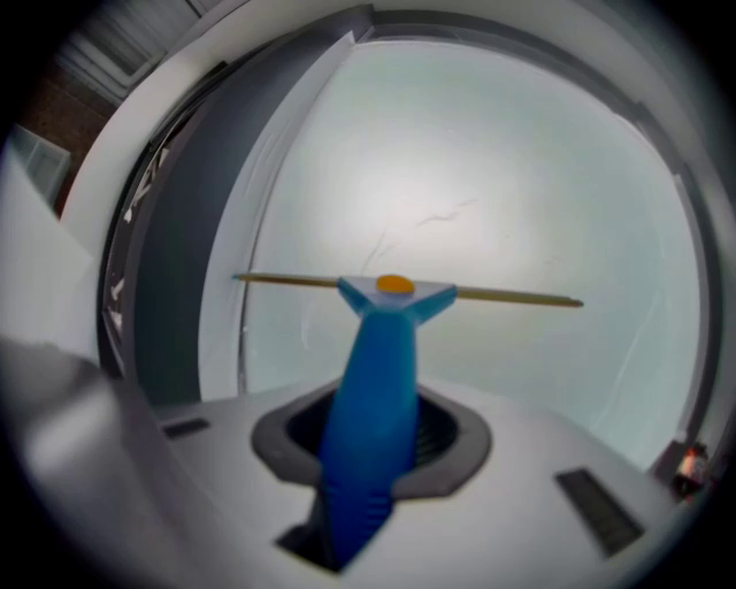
At what distance from the camera does pixel (x=258, y=327) appear?

Looks like 17.8 cm.

Judging from the image, how far is pixel (x=445, y=337) from pixel (x=301, y=251)?

Best guess: 16.7 cm.

Please report the distance between the lens and pixel (x=285, y=297).

The depth is 17.4 cm.

How far into the scene is pixel (x=382, y=224), counting from the camera?

About 16.3 cm from the camera.

